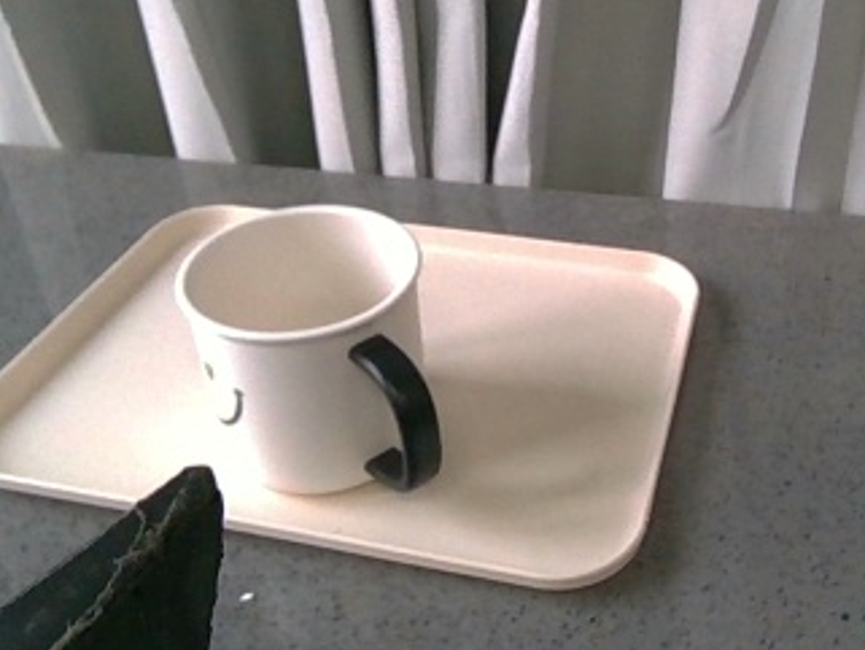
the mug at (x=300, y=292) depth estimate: 45.9 cm
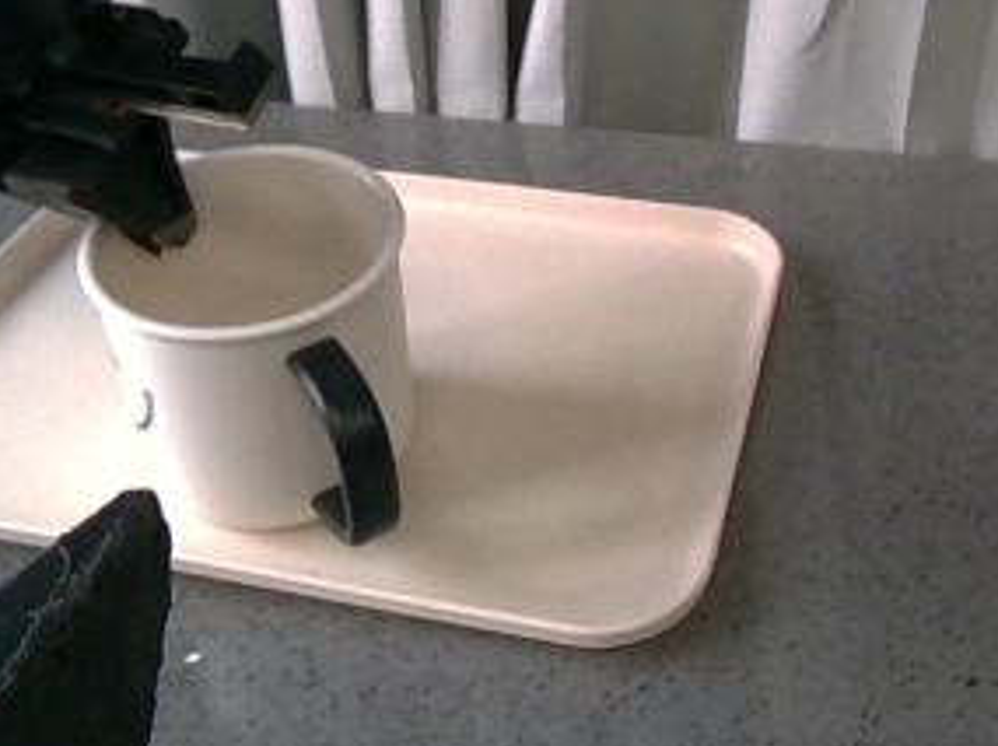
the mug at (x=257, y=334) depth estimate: 37.2 cm
